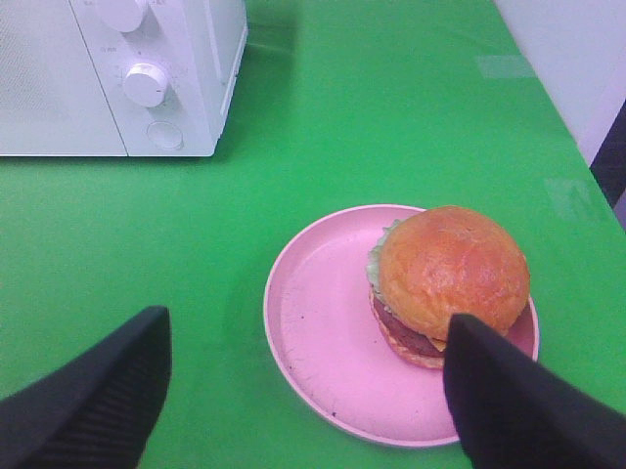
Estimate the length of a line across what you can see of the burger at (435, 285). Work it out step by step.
Real span ≈ 11.2 cm
Opposite edges: (375, 317), (516, 243)
Span in the image = √((516 - 375)² + (317 - 243)²) = 159 px
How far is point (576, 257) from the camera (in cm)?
43.8
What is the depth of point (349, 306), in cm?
40.1
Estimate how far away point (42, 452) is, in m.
0.06
